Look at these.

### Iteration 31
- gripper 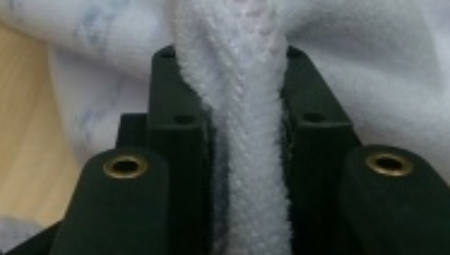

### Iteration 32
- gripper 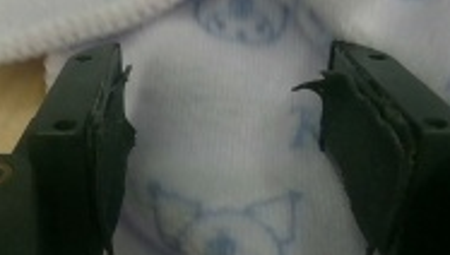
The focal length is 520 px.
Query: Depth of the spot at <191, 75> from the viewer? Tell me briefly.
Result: 9.8 centimetres, roughly.
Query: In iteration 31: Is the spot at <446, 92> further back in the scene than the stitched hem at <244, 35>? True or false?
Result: True.
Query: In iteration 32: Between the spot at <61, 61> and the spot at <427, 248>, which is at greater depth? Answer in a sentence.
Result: It would be the spot at <61, 61>.
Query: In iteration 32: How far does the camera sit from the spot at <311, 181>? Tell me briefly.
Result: About 9.1 centimetres from the camera.
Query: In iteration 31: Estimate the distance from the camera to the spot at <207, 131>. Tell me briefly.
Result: 9.2 centimetres or so.
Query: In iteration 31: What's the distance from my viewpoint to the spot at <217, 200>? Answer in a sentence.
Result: The camera is 9.4 centimetres from the spot at <217, 200>.
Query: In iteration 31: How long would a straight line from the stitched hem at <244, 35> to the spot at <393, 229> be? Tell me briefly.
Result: Just about 4.4 centimetres.
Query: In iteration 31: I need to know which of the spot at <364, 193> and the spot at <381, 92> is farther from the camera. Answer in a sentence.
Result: The spot at <381, 92> is the farther one.
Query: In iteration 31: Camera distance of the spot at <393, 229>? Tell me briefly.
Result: Roughly 6.4 centimetres from the viewpoint.
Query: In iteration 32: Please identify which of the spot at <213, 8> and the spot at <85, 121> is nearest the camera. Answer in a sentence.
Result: The spot at <85, 121> is nearer the lens.
